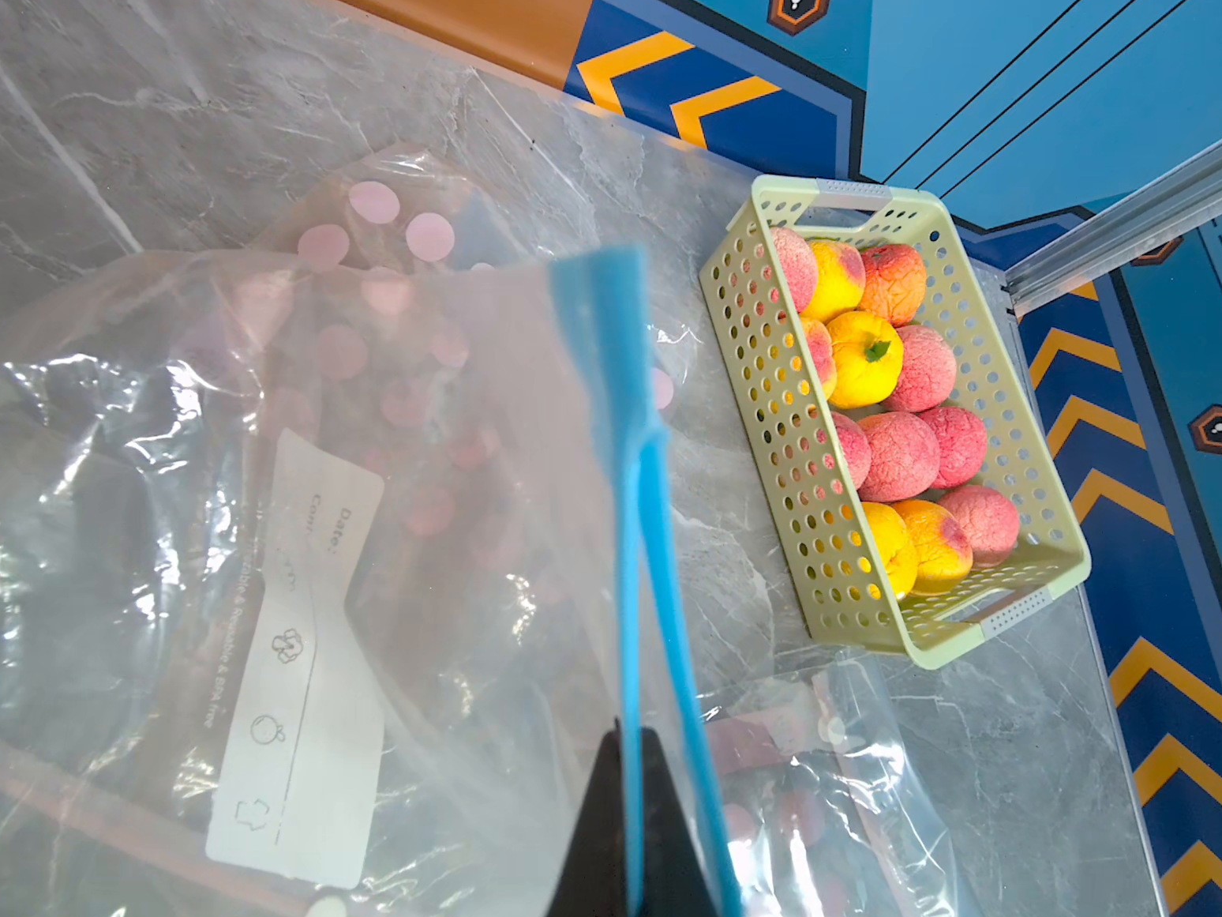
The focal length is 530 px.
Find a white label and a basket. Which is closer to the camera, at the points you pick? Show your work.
White label: at (316, 843), depth ≈ 22.6 cm
Basket: at (931, 629), depth ≈ 32.7 cm
Comparison: 22.6 < 32.7
Answer: white label
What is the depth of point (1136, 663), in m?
0.537
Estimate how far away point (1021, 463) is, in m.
0.411
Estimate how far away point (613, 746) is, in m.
0.087
